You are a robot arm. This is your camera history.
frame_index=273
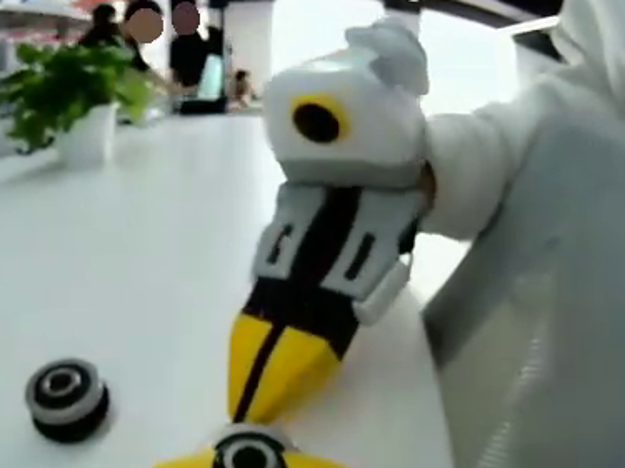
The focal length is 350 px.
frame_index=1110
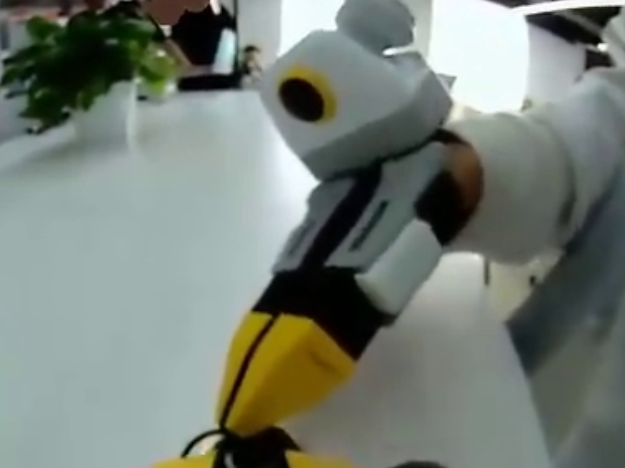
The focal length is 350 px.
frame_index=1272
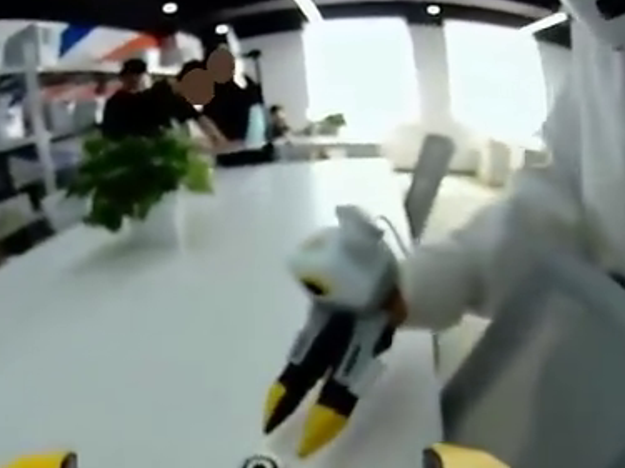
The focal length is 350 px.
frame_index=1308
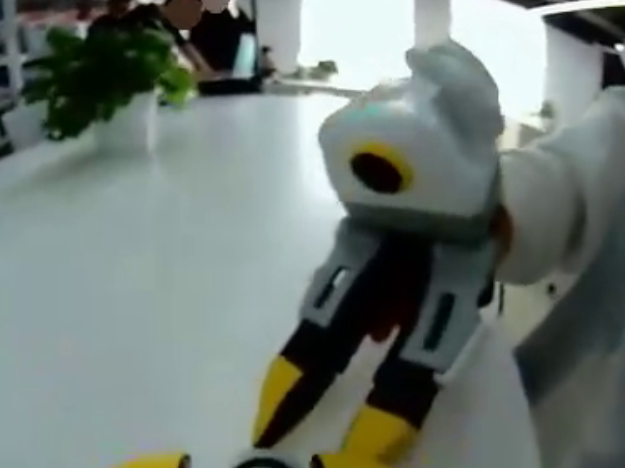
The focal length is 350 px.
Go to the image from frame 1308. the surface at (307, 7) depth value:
167.9 inches
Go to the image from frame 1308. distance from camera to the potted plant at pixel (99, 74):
20.0 inches
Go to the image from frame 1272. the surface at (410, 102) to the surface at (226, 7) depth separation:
32.0 inches
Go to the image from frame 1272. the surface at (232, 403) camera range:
13.0 inches
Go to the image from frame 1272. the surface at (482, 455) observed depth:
3.4 inches
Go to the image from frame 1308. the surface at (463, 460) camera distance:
5.9 inches
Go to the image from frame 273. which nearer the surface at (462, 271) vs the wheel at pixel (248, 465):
the wheel at pixel (248, 465)
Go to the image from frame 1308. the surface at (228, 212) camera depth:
15.6 inches
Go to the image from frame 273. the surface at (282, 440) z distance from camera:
4.7 inches
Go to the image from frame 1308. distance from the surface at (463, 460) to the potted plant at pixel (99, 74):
28.0 inches
